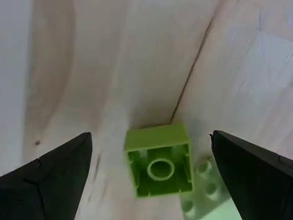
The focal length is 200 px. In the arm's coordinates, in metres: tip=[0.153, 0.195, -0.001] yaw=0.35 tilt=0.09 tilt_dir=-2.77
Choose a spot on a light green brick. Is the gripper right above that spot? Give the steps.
Light green brick: at (158, 160)
Spot straight below the gripper: (157, 142)
Offset right in the image ≈ 0.001 m
Offset up in the image ≈ -0.001 m
Image right, in the arm's axes = (cos(yaw), sin(yaw)) = (cos(0.35), sin(0.35)) = (0.939, 0.343)
Image up, in the arm's axes = (-sin(yaw), cos(yaw)) = (-0.343, 0.939)
Move = offset right · image right + offset up · image up = 0.001 · (0.939, 0.343) + (-0.001) · (-0.343, 0.939) = (0.001, -0.001) m
New position = tip + move = (0.153, 0.195) + (0.001, -0.001) = (0.154, 0.194) m
Distance to move = √(0.001² + (-0.001)²) = 0.001 m
Lined up (within 0.02 m)? 0.001 < 0.02, so yes
